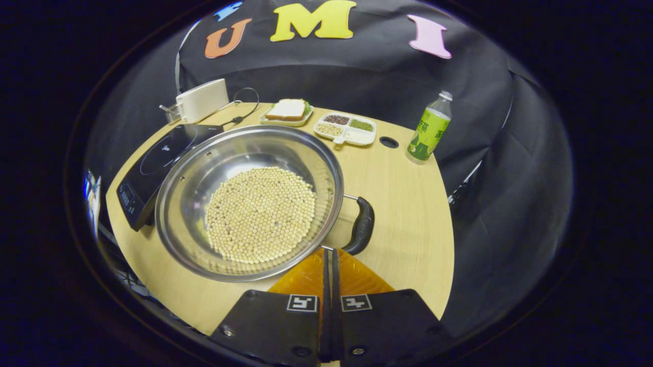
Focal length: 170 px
[INFO] which farther the wide steel pot at pixel (196, 179) or the green bottle at pixel (428, 130): The green bottle
[INFO] d_depth(the spot at pixel (379, 98), the spot at pixel (375, 166)): 20.1 cm
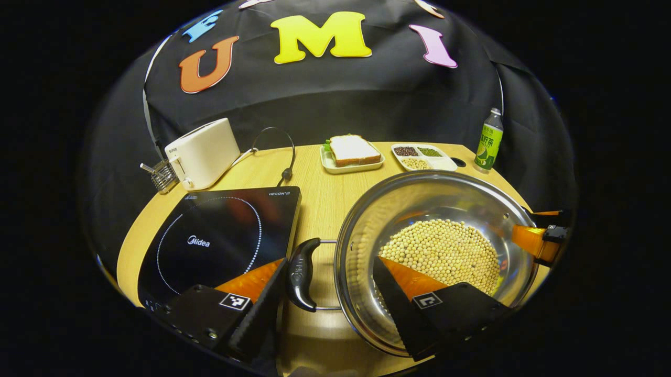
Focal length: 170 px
[INFO] which farther the white toaster at pixel (204, 152) or the black induction cooktop at pixel (209, 235): The white toaster
[INFO] d_depth(the sandwich plate at pixel (351, 152), the steel pot at pixel (403, 209)): 15.0 cm
